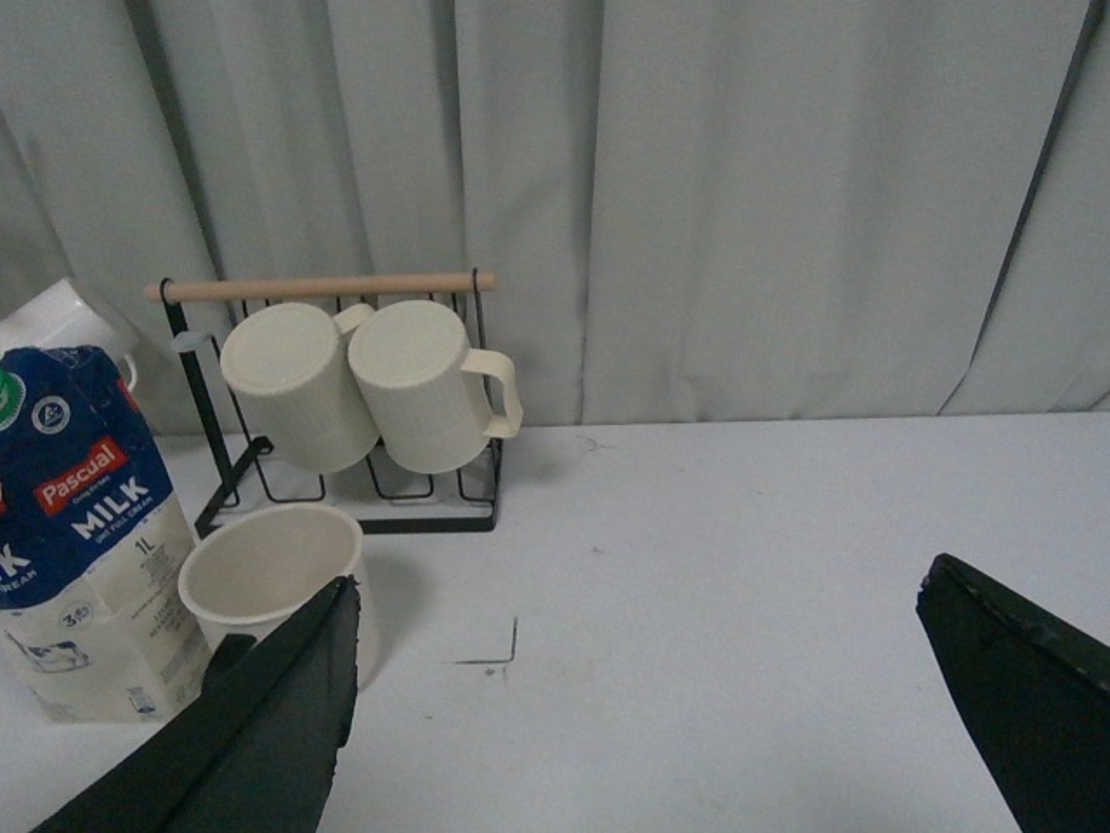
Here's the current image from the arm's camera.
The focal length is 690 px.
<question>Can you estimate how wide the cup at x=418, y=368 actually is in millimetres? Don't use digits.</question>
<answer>Eighty-seven millimetres</answer>
